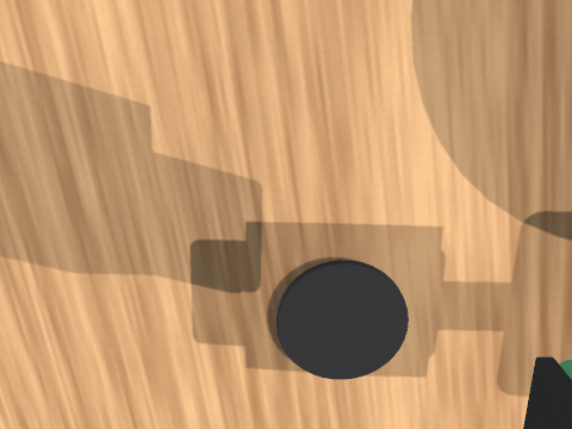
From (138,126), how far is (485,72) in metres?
0.06

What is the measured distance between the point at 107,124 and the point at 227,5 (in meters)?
0.03

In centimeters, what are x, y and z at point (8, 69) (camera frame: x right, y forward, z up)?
(-4.8, 10.8, 2.5)

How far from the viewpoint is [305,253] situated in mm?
121

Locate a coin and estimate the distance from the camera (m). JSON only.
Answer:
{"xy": [342, 319], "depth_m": 0.124}

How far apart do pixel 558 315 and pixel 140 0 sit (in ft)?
0.32

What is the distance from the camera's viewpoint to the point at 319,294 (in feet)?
0.40

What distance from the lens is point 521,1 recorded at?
0.11 meters

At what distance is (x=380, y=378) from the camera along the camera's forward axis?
13.1 centimetres

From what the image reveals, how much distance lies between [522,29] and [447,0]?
0.01 metres

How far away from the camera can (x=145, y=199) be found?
0.383 feet

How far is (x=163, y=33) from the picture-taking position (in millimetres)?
107

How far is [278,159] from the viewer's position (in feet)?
0.38

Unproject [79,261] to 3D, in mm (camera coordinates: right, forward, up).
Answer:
(-40, 121, -9)

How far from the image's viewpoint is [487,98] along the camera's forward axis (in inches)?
4.42
